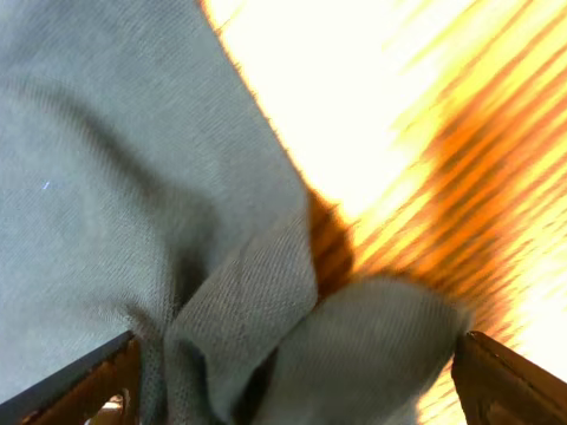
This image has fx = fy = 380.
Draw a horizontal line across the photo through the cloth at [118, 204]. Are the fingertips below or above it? below
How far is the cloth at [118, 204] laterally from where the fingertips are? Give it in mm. 55 mm left
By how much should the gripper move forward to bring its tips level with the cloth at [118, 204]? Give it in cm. 3.3 cm
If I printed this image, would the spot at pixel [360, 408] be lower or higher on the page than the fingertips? lower
